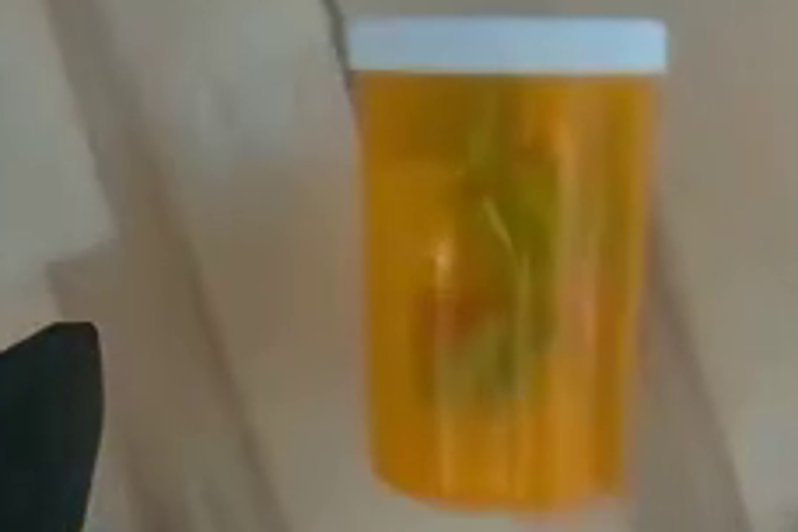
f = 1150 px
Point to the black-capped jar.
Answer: Not in the image
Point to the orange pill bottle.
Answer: (502, 260)
